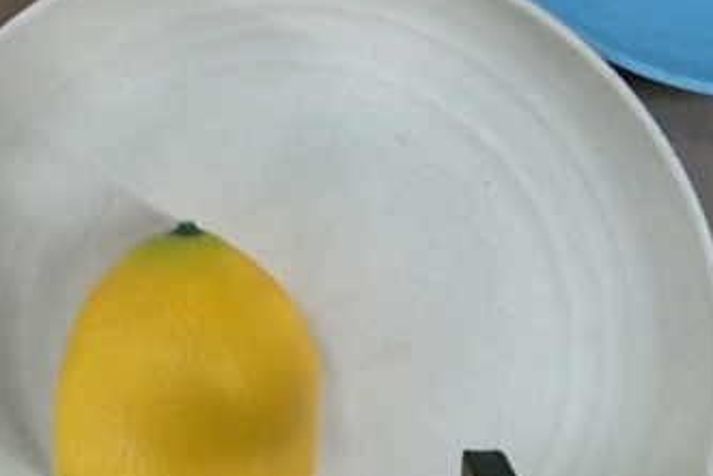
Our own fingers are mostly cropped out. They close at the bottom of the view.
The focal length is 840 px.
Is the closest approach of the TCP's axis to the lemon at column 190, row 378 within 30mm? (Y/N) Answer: Y
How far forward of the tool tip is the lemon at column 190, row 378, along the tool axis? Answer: Around 2cm to go.
